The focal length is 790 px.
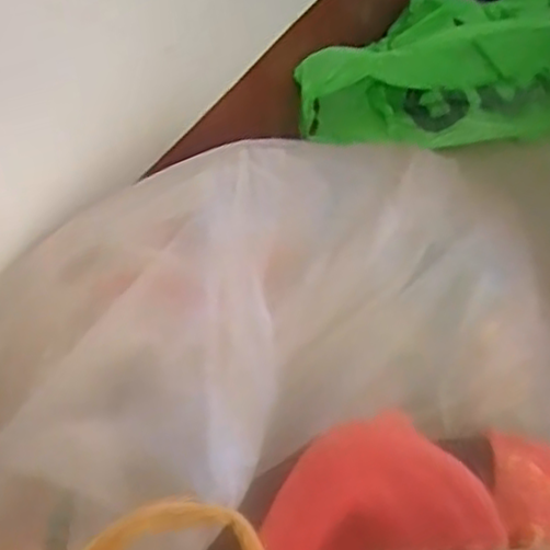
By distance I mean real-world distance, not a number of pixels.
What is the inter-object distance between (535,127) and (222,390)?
2.626 feet

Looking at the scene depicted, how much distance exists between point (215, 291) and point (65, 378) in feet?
0.323

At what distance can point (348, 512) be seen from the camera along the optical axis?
39.5 cm

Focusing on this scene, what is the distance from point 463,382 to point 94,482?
26.2 centimetres

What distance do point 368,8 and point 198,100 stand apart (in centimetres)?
41.9

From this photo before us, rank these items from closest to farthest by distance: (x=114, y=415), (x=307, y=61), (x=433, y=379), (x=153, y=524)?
(x=153, y=524), (x=114, y=415), (x=433, y=379), (x=307, y=61)

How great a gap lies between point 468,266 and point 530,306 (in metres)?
0.055

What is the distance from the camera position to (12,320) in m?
0.531

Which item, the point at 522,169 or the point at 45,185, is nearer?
the point at 45,185

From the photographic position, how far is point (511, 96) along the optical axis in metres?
1.083

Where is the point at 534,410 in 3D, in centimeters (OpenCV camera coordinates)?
(18.6, 9.7, 59.8)

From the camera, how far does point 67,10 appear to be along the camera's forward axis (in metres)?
0.516

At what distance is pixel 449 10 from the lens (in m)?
1.055

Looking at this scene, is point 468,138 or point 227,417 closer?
point 227,417

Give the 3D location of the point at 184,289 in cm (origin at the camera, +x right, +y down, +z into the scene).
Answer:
(-5.3, 0.9, 45.7)

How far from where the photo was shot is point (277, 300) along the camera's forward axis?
0.485 metres

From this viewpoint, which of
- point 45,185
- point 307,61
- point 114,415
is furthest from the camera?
point 307,61

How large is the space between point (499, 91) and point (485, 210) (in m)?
0.475

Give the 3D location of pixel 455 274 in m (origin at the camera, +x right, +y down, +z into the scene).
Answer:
(0.132, -0.001, 0.598)

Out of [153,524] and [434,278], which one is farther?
[434,278]

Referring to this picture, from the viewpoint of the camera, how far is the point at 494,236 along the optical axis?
641mm

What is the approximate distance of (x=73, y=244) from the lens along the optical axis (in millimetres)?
554

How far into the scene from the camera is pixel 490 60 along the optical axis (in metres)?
1.054
